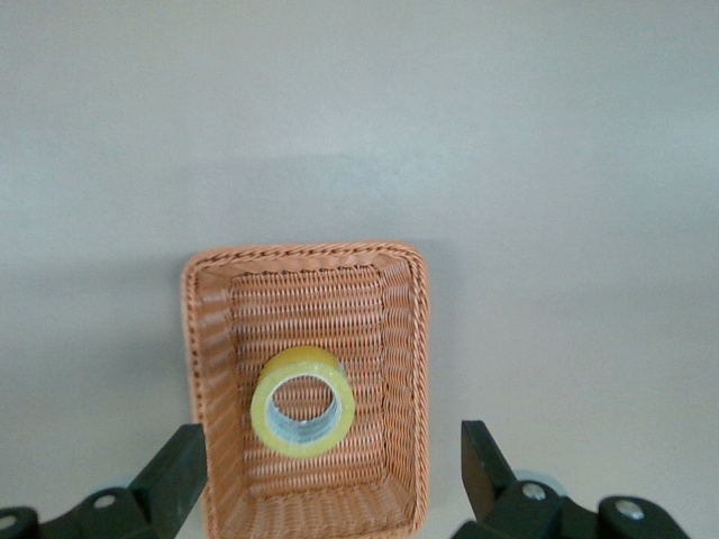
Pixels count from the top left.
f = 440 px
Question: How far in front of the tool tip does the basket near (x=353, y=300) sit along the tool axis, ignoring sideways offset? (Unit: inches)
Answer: 13.1 inches

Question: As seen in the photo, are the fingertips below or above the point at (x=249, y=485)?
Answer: Above

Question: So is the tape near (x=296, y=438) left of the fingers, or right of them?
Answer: Left

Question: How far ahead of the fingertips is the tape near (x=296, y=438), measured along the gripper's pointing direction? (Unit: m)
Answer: 0.296 metres

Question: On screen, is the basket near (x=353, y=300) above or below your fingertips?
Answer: Above

